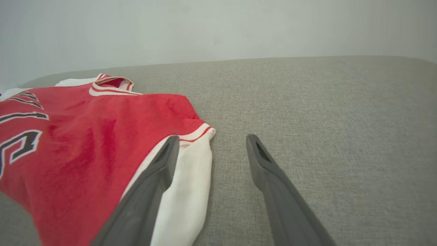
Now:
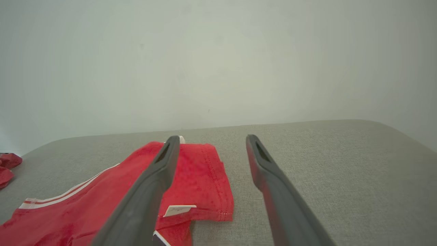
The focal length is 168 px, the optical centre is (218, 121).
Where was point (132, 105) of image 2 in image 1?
[123, 35]
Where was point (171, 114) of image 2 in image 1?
[171, 47]
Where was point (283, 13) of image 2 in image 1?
out of view
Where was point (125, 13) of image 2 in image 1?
out of view
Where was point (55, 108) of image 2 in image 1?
[37, 42]
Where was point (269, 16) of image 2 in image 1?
out of view
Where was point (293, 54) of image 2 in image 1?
out of view
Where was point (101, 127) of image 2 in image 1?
[92, 64]
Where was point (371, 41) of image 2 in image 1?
out of view
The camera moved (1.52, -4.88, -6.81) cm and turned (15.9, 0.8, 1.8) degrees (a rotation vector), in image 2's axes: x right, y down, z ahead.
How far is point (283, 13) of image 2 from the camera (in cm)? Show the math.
Match in image 1: out of view, so can't triangulate
Estimated depth ≈ 46.5 cm
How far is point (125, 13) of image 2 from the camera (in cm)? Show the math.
Match in image 1: out of view, so can't triangulate
Estimated depth ≈ 51.2 cm
